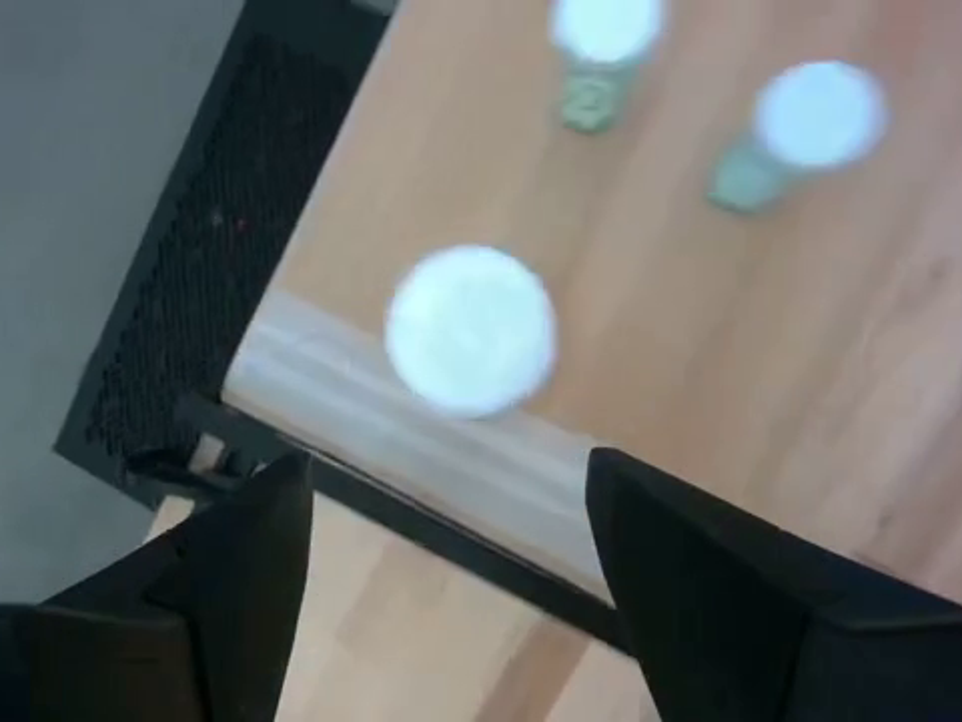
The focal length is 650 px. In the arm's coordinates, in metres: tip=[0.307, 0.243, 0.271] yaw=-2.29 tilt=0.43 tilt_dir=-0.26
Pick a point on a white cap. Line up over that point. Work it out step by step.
White cap: at (469, 313)
Where the gripper would land: (492, 432)
Error right in the picture ≈ -0.002 m
Error up in the picture ≈ 0.036 m
Picture right, in the arm's axes = (cos(yaw), sin(yaw)) = (cos(-2.29), sin(-2.29)) = (-0.659, -0.752)
Picture up, in the arm's axes = (-sin(yaw), cos(yaw)) = (0.752, -0.659)
Move = error right × picture right + error up × picture up = -0.002 × (-0.659, -0.752) + 0.036 × (0.752, -0.659) = (0.028, -0.022) m
New position = tip + move = (0.307, 0.243) + (0.028, -0.022) = (0.335, 0.221) m
Length of the move = √(0.028² + (-0.022)²) = 0.036 m
Lined up before moving (within 0.02 m)? 0.036 ≥ 0.02, so no
